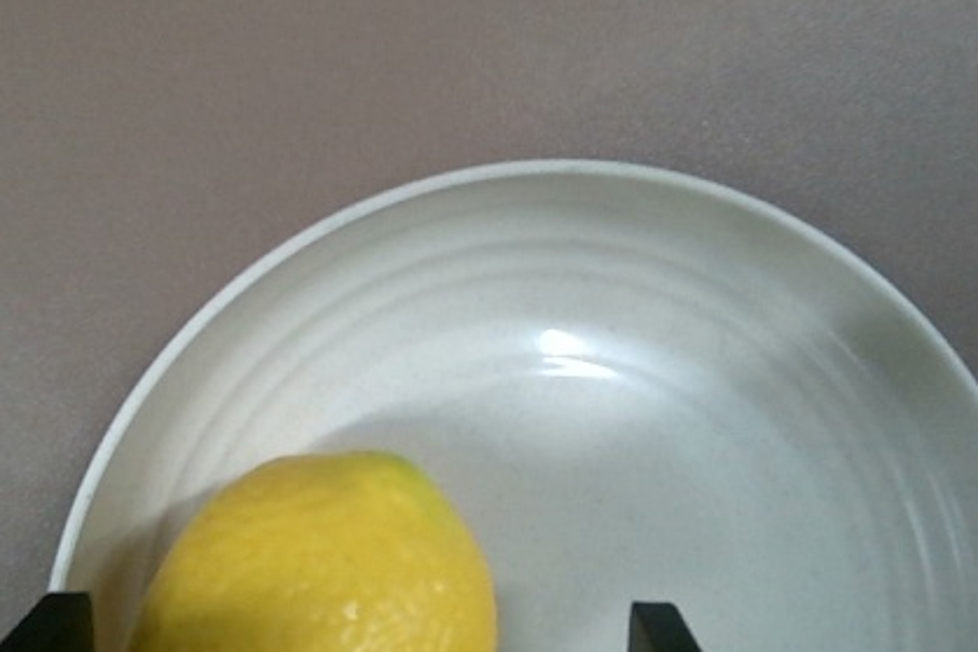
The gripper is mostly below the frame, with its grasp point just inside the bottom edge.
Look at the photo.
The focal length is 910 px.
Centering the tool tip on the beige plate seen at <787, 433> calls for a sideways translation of 8.8 cm to the right.
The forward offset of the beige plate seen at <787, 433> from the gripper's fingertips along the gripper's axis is 3.0 cm.
